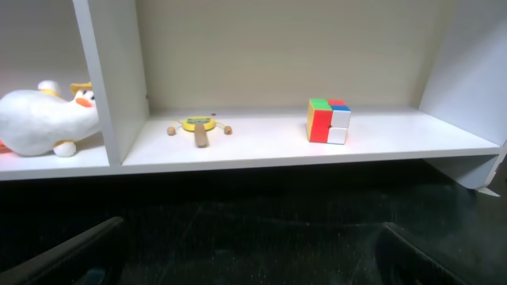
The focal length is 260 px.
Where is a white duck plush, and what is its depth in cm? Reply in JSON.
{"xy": [40, 123], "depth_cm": 28.8}
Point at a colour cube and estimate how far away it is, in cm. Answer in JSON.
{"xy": [328, 121], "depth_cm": 35.5}
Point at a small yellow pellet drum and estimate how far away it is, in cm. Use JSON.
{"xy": [198, 129], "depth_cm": 37.3}
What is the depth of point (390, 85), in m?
0.525
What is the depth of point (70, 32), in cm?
38.3
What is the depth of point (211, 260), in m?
0.292
